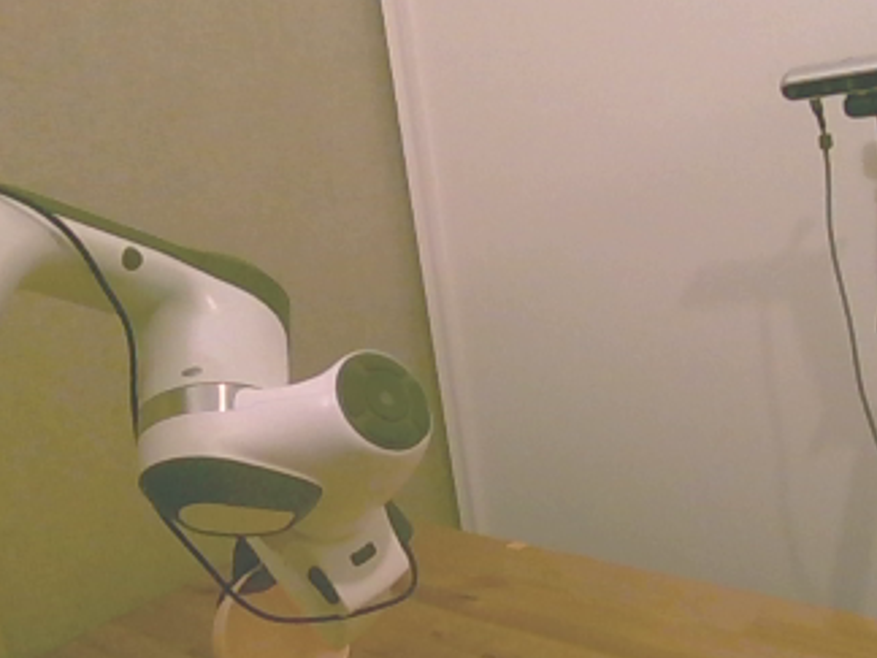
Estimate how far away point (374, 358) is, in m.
0.667
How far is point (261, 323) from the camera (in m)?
0.681
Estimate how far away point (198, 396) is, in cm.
63.6
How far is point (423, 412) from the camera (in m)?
0.671
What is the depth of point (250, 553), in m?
0.859
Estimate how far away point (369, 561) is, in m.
0.763
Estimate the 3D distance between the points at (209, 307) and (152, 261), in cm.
4.5
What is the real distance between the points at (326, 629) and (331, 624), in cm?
1.3
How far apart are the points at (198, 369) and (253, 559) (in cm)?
26.2
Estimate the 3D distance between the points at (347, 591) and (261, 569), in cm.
14.0
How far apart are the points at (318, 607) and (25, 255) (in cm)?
36.3
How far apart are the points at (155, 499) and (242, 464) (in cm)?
6.2
